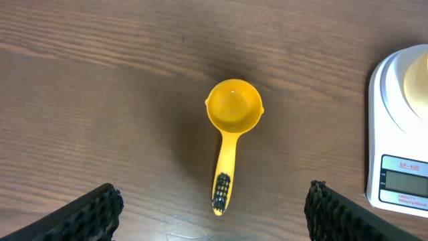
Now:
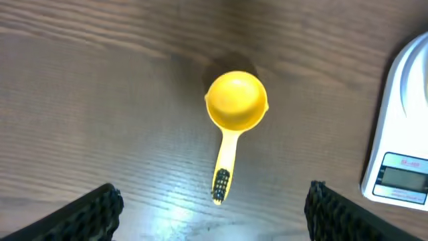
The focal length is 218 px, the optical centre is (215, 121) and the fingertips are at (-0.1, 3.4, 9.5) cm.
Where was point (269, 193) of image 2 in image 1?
[272, 202]
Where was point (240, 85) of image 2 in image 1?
[237, 90]
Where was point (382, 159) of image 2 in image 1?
[380, 162]
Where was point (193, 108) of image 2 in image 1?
[194, 118]
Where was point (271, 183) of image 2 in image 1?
[273, 192]
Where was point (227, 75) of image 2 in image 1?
[225, 82]
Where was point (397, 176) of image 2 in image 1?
[399, 180]
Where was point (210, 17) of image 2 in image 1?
[210, 44]
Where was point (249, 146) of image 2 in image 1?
[249, 153]
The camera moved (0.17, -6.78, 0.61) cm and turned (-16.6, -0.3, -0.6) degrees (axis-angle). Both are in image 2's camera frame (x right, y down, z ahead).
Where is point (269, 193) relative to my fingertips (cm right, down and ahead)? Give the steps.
Same point in image 1: (272, 202)
Lens distortion: small
Without the rotation = (272, 202) rotated by (16.6, 0.3, 0.6) degrees = (269, 136)
Parallax in y = 136 - 193 = -57 px
Pixels from centre = 136 - 121 = 15 px
Depth = (focal length × move down - pixels from centre × move ahead) / parallax = (218 × (-6.78) - 15 × 0.61) / (-57) = (-1478.04 - 9.15) / (-57) = -1487.19 / (-57) = 26.1 cm
Right of the camera = (x - centre x) × depth / focal length = (269 - 215) × 26.1 / 218 = 6.5 cm
Down from the camera = (y - centre y) × depth / focal length = (193 - 121) × 26.1 / 218 = 8.6 cm
From the fingertips = (right, down, depth) - fingertips = (6.5, 8.6, 26.1) - (-0.1, 3.4, 9.5) = (6.6, 5.2, 16.6) cm
Would the fingertips close on that exact spot? no
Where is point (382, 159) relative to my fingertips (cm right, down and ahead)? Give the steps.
Same point in image 1: (380, 162)
Lens distortion: small
Without the rotation = (380, 162) rotated by (16.6, 0.3, 0.6) degrees = (380, 100)
Parallax in y = 100 - 159 = -59 px
Pixels from centre = 100 - 121 = -21 px
Depth = (focal length × move down - pixels from centre × move ahead) / parallax = (218 × (-6.78) - (-21) × 0.61) / (-59) = (-1478.04 - (-12.81)) / (-59) = -1465.23 / (-59) = 24.8 cm
Right of the camera ≈ 19.2 cm
Down from the camera ≈ 4.5 cm
From the fingertips = (right, down, depth) - fingertips = (19.2, 4.5, 24.8) - (-0.1, 3.4, 9.5) = (19.3, 1.1, 15.3) cm
Would the fingertips close on that exact spot? no
